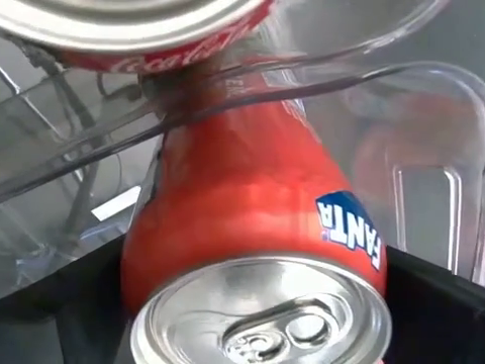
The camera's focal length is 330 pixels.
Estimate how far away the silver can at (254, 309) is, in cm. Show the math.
Actual size ~ 5.0 cm
Edges: (141, 309), (387, 309)
Apparent size = 387 - 141 = 246 px
Depth = focal length * actual size / apparent size = 330 * 5.0 / 246 = 6.7 cm
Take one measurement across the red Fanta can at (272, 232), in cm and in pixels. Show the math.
Actual size ~ 5.5 cm
Edges: (129, 232), (377, 232)
Apparent size = 377 - 129 = 248 px
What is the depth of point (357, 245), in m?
0.066
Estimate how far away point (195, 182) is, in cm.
7.1
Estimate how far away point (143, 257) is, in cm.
6.8
